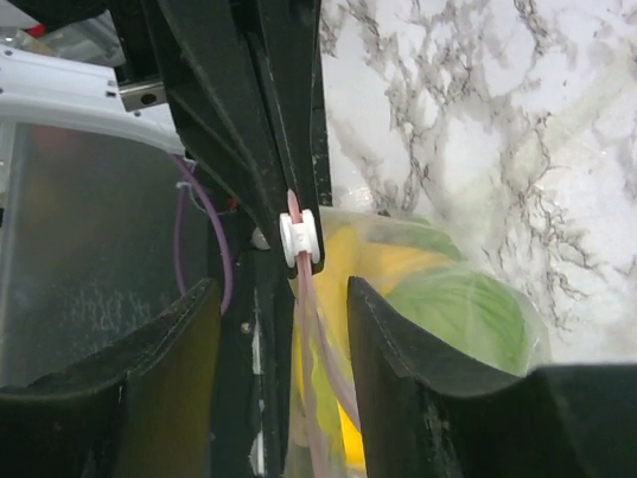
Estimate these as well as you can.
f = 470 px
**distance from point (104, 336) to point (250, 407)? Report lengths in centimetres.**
approx. 22.3cm

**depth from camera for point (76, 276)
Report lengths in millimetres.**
approx. 615mm

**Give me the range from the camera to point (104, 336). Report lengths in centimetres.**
approx. 57.4cm

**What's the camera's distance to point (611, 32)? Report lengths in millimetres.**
approx. 431mm

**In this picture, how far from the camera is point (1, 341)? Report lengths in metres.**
approx. 0.644m

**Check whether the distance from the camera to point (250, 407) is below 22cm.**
no

